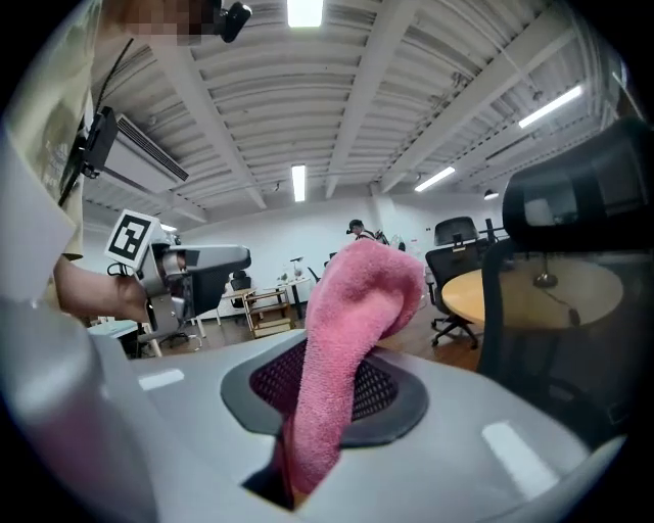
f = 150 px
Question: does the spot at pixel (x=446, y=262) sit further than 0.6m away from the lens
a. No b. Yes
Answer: b

